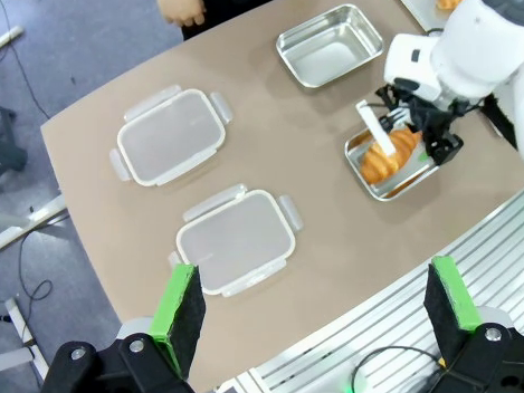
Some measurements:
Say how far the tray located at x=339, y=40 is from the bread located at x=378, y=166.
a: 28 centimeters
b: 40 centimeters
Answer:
a
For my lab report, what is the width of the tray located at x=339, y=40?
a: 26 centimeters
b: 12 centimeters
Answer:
b
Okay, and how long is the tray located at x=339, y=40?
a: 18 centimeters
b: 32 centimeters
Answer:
a
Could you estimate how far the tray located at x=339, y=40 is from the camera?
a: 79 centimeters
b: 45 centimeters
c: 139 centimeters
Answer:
a
